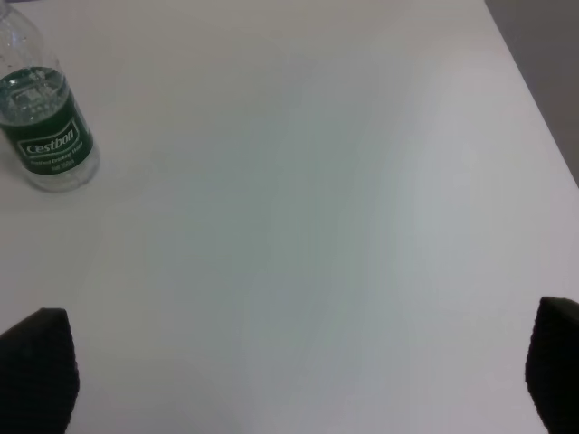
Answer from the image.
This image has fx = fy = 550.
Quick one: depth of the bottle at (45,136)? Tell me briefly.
Approximately 0.289 meters.
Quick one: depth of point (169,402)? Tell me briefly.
Approximately 0.255 meters.
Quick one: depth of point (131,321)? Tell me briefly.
Approximately 0.280 meters.
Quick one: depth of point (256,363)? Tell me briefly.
Approximately 0.268 meters.
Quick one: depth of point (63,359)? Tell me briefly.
Approximately 0.113 meters.
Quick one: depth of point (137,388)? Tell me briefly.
Approximately 0.259 meters.
